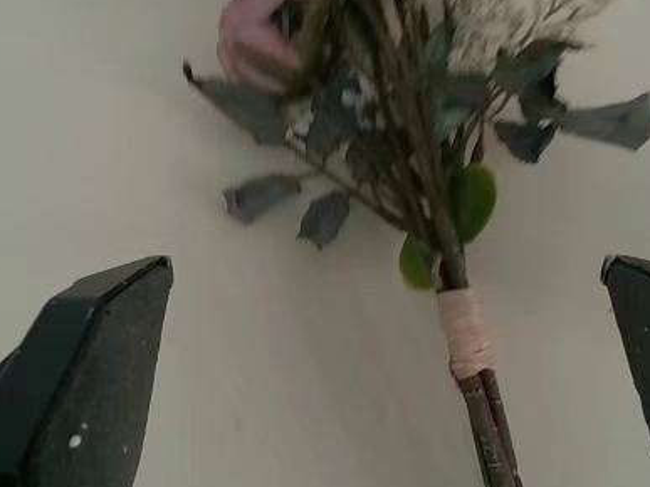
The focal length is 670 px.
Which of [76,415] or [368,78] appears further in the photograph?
[368,78]

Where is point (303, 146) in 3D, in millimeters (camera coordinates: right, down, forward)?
(-9, -39, 267)

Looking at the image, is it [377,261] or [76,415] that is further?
[377,261]

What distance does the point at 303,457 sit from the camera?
221 mm

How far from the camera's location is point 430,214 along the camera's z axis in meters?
0.24

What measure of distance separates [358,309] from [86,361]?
17.6 cm

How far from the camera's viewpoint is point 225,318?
0.791ft

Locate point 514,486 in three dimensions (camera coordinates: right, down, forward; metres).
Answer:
(0.059, 0.076, 0.207)

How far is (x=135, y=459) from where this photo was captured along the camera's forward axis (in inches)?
3.36

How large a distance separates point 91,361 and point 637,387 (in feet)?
0.24

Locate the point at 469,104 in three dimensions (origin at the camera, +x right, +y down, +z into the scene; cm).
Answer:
(5.0, -4.8, 22.9)

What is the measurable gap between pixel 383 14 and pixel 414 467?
156 mm

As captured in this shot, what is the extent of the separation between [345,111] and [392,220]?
4.7 cm

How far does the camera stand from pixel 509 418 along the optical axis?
22.3cm

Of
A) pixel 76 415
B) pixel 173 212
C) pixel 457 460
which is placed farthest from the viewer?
pixel 173 212

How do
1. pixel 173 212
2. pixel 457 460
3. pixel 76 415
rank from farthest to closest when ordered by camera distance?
pixel 173 212
pixel 457 460
pixel 76 415

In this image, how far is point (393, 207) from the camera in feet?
0.84

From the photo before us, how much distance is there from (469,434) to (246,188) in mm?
122

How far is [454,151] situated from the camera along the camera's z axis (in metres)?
0.24

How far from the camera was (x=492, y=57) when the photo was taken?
247mm

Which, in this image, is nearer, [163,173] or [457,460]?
[457,460]

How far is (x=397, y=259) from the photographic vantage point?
249mm

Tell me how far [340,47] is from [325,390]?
0.420ft
